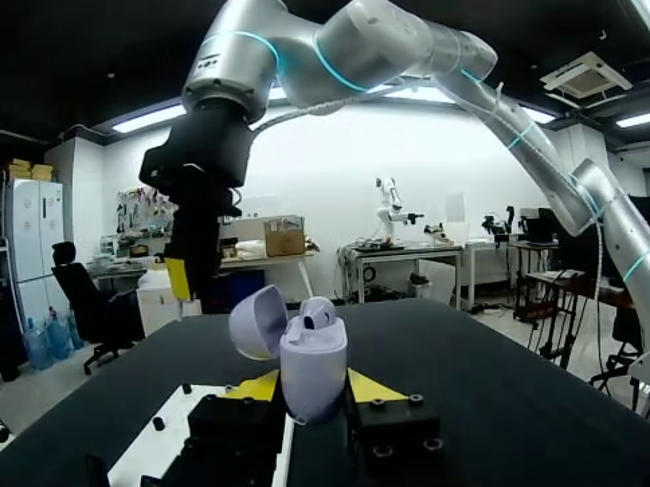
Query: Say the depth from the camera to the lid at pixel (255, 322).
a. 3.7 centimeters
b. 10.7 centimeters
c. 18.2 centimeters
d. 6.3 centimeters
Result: b.
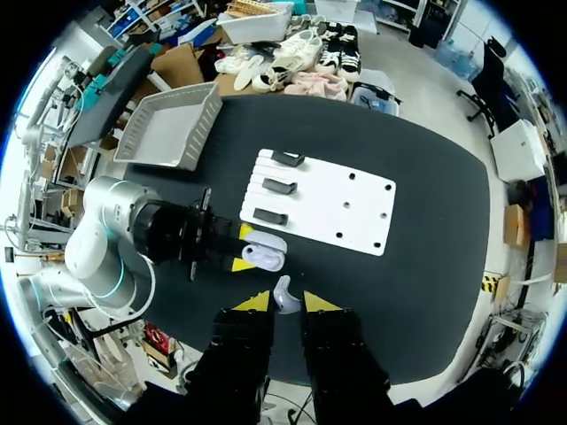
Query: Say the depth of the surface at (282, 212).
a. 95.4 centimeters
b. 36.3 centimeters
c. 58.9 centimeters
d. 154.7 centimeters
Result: b.
